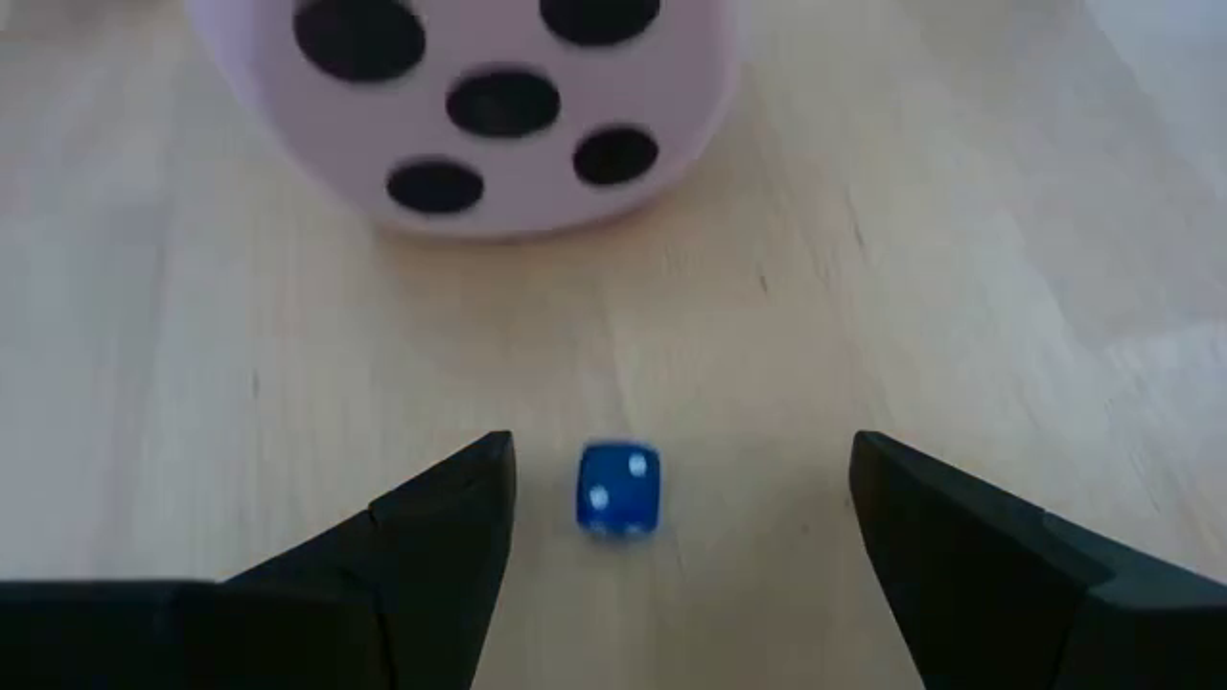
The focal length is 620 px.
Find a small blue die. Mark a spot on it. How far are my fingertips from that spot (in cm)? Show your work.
Where the fingertips would meet: pixel (676, 459), depth ≈ 11.0 cm
Small blue die: pixel (620, 462), depth ≈ 11.1 cm
Forward = object depth - fingertip depth = 11.1 - 11.0 = 0.1 cm
Right of the fingertips ≈ -1.0 cm
Down from the fingertips ≈ 0.1 cm
Total distance = sqrt(forward^2 + right^2 + down^2) = sqrt(0.1^2 + (-1.0)^2 + 0.1^2) = 1.0 cm
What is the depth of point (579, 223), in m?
0.134
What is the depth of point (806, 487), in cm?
12.0
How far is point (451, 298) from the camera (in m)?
0.136
